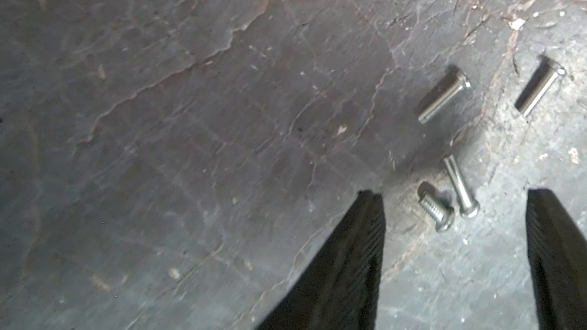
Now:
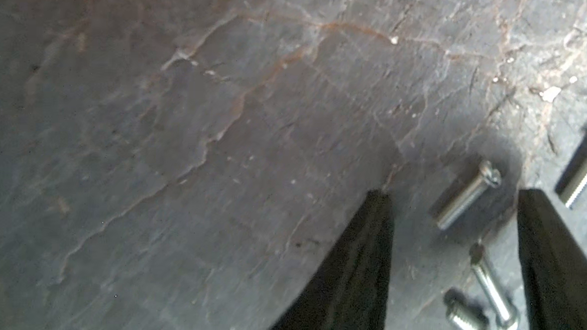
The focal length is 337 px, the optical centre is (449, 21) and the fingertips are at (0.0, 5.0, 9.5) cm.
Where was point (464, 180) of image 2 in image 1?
[443, 87]
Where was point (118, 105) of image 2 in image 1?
out of view
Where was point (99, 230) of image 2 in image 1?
[130, 97]
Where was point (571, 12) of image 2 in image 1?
out of view
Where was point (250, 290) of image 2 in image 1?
[254, 165]
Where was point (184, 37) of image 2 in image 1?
out of view
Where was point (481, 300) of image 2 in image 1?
[449, 194]
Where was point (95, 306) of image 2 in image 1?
[116, 166]
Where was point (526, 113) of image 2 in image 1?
[497, 38]
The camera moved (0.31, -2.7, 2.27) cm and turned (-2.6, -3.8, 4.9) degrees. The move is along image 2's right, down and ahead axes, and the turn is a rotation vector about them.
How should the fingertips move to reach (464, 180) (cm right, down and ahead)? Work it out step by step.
Same point in image 1: (443, 87)
Lens distortion: small
With the camera's turn undone = (443, 87) rotated by (2.6, 3.8, -4.9) degrees = (470, 71)
Disparity in y = 71 - 180 = -109 px
Pixels from centre = 71 - 21 = 50 px
Depth = (focal length * move down - pixels from centre * move ahead) / disparity = (337 * (-2.7) - 50 * 2.27) / (-109) = (-909.9 - 113.5) / (-109) = -1023.4 / (-109) = 9.4 cm
Right of the camera ≈ 0.4 cm
Down from the camera ≈ 4.1 cm
From the fingertips = (right, down, depth) - fingertips = (0.4, 4.1, 9.4) - (0.0, 5.0, 9.5) = (0.4, -0.9, -0.1) cm
Would the fingertips close on that exact spot? yes
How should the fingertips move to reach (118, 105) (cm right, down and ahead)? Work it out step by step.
Same point in image 1: out of view, so can't triangulate
Depth ≈ 8.7 cm
Right of the camera ≈ -8.6 cm
Down from the camera ≈ 2.0 cm
From the fingertips = (right, down, depth) - fingertips = (-8.6, 2.0, 8.7) - (0.0, 5.0, 9.5) = (-8.6, -3.0, -0.8) cm
Would the fingertips close on that exact spot? no
